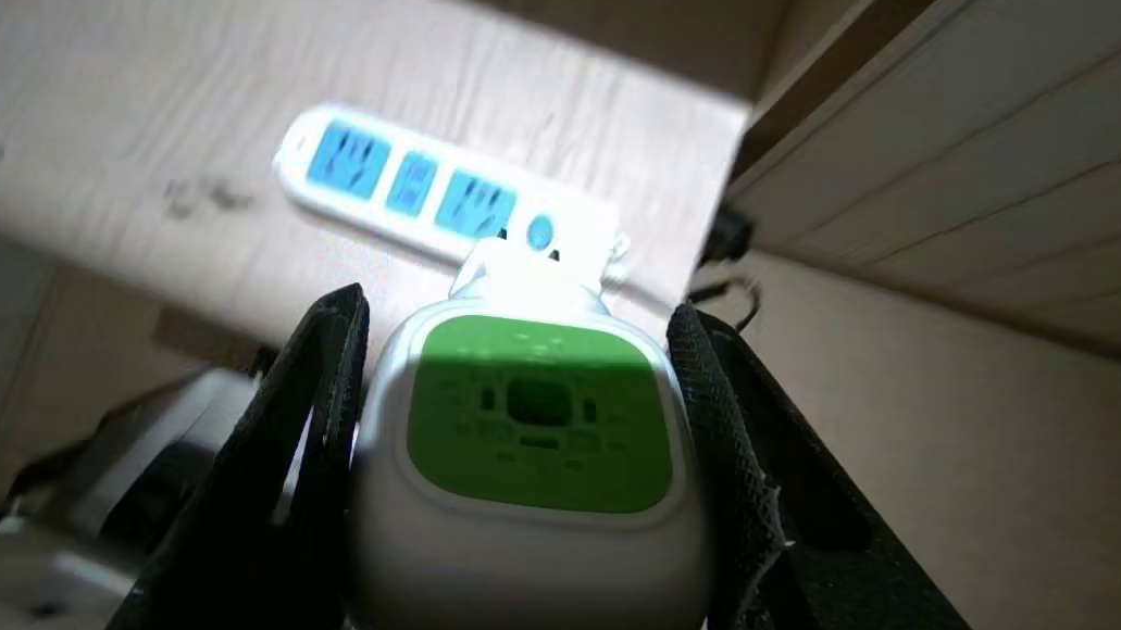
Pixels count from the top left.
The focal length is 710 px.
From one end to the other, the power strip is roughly 0.172 m.
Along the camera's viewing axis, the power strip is 0.342 m out.
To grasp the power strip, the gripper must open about 0.056 m.
